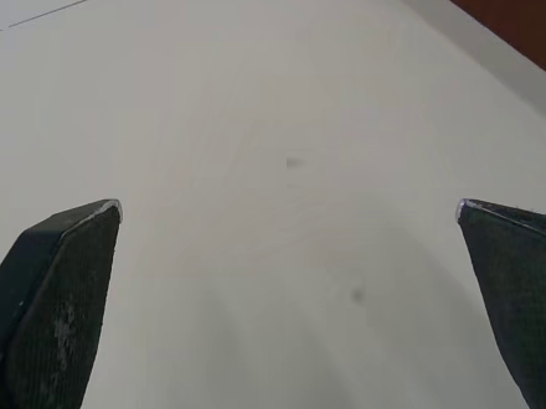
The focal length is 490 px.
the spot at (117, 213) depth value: 3.9 inches
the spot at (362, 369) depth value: 5.8 inches
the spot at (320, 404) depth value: 5.6 inches
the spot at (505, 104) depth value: 8.2 inches
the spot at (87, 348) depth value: 3.2 inches
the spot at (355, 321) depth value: 6.1 inches
